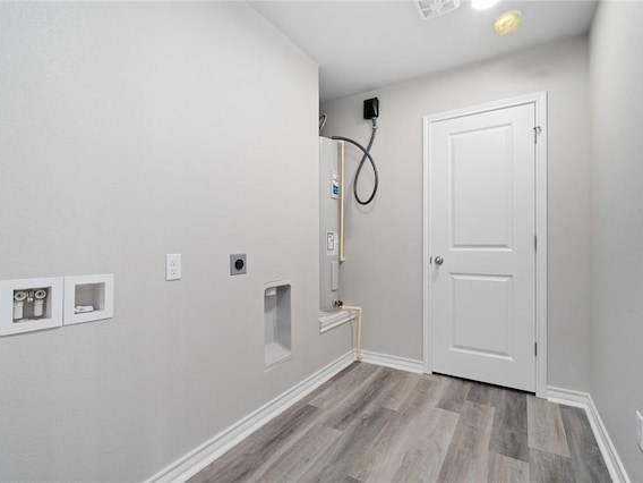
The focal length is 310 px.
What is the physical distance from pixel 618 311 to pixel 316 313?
1.79 metres

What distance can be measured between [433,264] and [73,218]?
7.61 feet

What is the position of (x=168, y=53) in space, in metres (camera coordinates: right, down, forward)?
(-0.70, -0.86, 1.47)

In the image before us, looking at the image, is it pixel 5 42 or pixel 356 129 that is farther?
pixel 356 129

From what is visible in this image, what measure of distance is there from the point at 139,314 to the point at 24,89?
0.88 metres

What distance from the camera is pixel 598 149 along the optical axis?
1.78 metres

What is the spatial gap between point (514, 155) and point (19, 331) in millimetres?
2827

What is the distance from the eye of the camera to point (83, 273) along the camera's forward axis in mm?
1200

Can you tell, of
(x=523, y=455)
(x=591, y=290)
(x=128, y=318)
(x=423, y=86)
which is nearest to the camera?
(x=128, y=318)

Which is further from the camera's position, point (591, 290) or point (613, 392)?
point (591, 290)

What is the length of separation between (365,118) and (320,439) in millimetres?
2569

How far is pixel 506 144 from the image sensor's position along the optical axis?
227cm

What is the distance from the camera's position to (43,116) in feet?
3.62

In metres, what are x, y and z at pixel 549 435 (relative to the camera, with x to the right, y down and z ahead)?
(1.30, 1.11, 1.72)

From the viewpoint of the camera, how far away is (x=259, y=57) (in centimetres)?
195

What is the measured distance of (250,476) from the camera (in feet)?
4.93

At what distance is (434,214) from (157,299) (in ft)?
6.80

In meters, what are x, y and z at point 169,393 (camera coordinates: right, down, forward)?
(-0.70, 0.70, 1.47)

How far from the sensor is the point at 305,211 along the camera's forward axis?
7.66 feet

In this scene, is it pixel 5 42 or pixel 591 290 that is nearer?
pixel 5 42

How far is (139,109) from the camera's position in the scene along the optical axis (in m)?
1.37

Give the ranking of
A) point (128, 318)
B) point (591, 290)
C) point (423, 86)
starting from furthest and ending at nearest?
point (423, 86)
point (591, 290)
point (128, 318)

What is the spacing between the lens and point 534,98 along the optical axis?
217 cm
